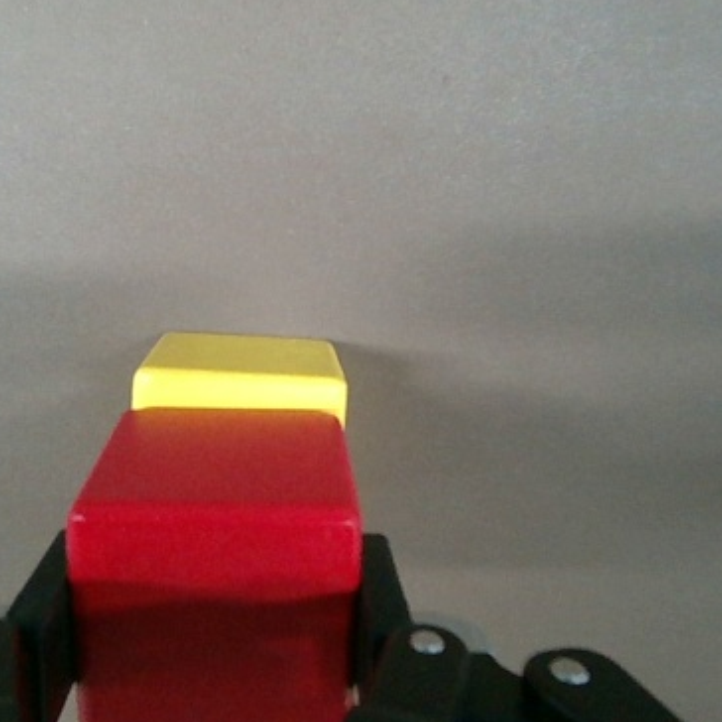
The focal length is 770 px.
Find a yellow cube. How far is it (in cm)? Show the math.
Pixel: (239, 371)
Opposite edges: (139, 368), (346, 382)
Span in the image = √((346 - 139)² + (382 - 368)²) = 207 px
Real span ≈ 4.9 cm
Distance from the camera = focal length · real span / span in the image = 770 · 4.9 / 207 = 18.2 cm
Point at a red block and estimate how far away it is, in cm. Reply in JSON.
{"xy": [209, 574], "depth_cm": 13.7}
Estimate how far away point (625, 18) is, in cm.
21.4
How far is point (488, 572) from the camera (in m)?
0.238
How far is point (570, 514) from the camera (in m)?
0.235
